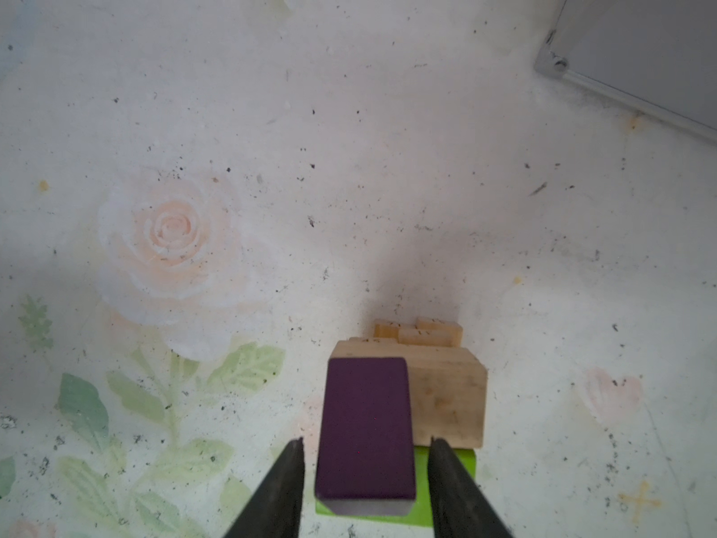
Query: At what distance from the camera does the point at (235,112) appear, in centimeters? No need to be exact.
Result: ~19 centimeters.
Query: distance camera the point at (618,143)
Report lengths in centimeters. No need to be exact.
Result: ~17 centimeters.
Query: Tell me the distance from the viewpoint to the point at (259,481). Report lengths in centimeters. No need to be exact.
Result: ~19 centimeters.
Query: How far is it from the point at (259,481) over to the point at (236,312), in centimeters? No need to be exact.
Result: ~11 centimeters.
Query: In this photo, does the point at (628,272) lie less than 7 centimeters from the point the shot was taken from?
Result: No.
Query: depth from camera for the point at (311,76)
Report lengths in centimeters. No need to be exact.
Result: ~18 centimeters.
